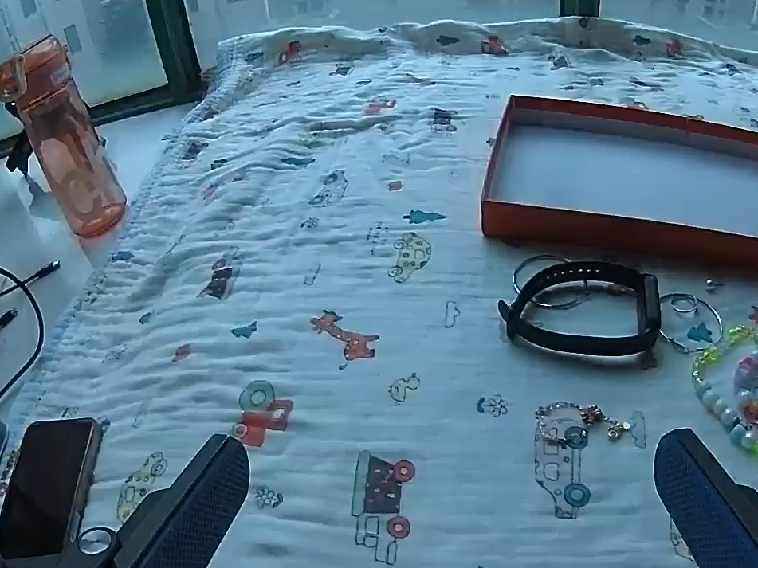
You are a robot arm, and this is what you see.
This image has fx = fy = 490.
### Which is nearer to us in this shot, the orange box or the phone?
The phone, by the look of it.

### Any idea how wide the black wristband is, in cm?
Around 9.5 cm across.

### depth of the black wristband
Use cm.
About 29.3 cm from the camera.

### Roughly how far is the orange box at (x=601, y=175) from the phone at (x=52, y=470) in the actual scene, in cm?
I get 47.6 cm.

